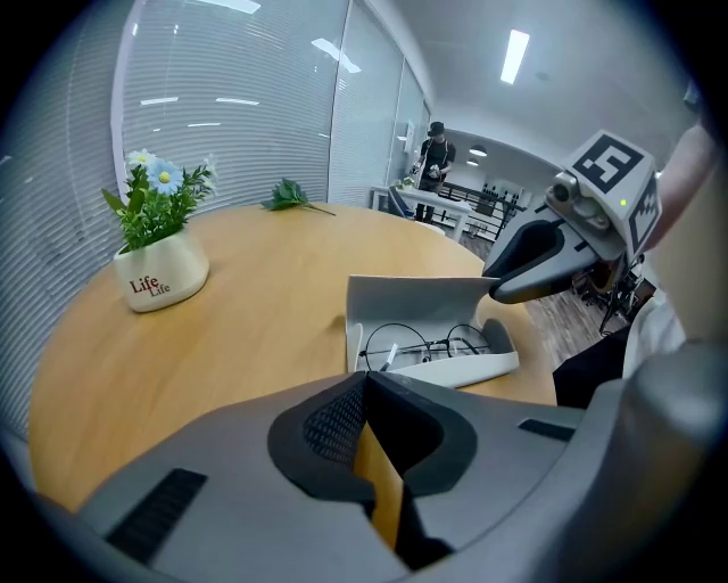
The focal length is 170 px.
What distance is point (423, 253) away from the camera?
35.0 cm

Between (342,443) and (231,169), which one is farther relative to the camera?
(231,169)

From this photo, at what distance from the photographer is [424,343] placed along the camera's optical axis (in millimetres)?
155

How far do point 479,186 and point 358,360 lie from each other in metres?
5.69

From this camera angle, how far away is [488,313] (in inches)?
8.28

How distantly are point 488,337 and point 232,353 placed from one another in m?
0.26

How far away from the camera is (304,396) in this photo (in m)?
0.07

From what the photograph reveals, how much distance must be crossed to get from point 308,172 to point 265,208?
1.960 ft

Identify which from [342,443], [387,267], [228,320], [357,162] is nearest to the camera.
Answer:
[342,443]

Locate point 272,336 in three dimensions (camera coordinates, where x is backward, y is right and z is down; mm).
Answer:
(-148, -86, 42)

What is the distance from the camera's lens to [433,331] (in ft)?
0.53

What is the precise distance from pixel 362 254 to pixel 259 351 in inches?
9.03

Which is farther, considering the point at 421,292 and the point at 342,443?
the point at 421,292

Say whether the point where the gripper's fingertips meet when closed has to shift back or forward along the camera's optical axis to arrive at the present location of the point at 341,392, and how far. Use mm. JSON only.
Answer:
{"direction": "back", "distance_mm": 30}

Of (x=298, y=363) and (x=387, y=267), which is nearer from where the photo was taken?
(x=298, y=363)

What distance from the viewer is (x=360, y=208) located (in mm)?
661

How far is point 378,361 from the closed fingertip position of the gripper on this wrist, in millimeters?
30

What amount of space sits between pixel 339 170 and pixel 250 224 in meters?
1.11

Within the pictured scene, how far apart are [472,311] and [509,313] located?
0.11 m

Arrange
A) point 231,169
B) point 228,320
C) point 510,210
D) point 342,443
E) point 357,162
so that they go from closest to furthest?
point 342,443
point 228,320
point 231,169
point 357,162
point 510,210

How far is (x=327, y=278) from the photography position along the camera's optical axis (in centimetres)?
23.4

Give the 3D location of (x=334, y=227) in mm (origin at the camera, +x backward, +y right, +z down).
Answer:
(-428, -75, -168)

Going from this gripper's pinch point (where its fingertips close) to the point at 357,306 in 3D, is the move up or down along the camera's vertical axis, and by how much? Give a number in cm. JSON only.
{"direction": "up", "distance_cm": 3.9}

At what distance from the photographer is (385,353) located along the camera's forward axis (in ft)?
0.47

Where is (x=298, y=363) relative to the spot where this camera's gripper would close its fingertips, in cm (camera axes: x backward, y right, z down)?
(-2.1, -6.2, 0.6)

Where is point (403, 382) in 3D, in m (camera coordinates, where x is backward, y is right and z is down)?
(-0.093, 0.023, 0.053)

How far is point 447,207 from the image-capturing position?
1428 millimetres
